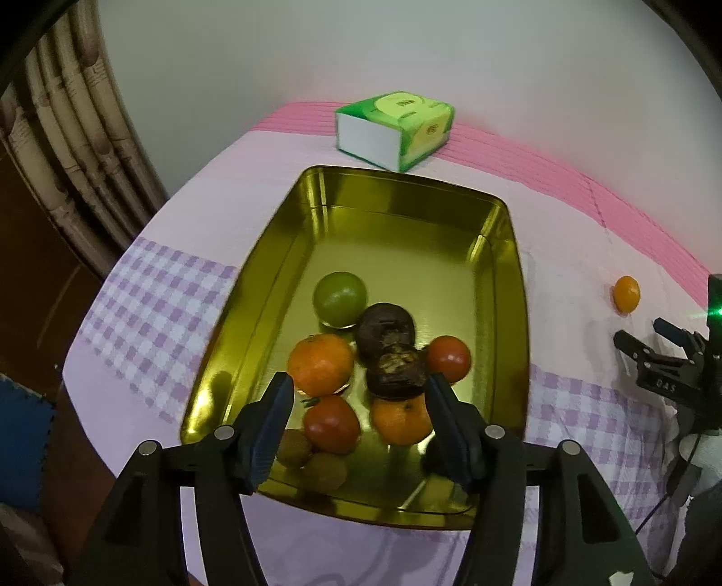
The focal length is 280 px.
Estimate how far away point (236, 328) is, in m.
0.17
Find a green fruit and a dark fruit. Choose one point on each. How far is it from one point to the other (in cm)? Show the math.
Green fruit: at (339, 294), depth ≈ 17.4 cm
Dark fruit: at (384, 324), depth ≈ 16.7 cm
Difference in the image plane ≈ 3.3 cm
Depth difference = 17.4 - 16.7 = 0.7 cm
Total distance = √(difference in the image plane² + depth difference²) = √(3.3² + 0.7²) = 3.4 cm
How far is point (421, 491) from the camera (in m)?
0.14
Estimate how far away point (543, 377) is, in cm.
17.5
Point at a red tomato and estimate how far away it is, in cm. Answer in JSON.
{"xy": [447, 354], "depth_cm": 15.9}
